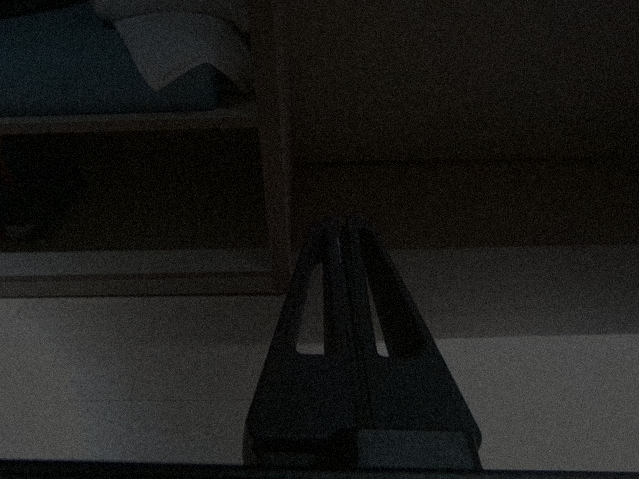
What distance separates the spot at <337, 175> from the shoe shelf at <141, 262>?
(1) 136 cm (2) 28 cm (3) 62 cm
3
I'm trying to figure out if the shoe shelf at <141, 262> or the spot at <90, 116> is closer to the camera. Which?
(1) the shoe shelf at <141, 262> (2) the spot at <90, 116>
2
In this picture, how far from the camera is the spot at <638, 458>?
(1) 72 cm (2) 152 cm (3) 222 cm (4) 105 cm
1
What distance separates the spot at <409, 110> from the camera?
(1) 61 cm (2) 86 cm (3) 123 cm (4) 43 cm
3
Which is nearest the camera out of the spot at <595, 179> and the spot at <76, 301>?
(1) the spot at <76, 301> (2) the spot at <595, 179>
1
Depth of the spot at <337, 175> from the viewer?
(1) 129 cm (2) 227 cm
1
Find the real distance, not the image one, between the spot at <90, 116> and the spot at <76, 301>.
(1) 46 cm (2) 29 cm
1
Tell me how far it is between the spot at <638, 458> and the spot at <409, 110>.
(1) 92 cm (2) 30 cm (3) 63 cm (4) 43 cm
1
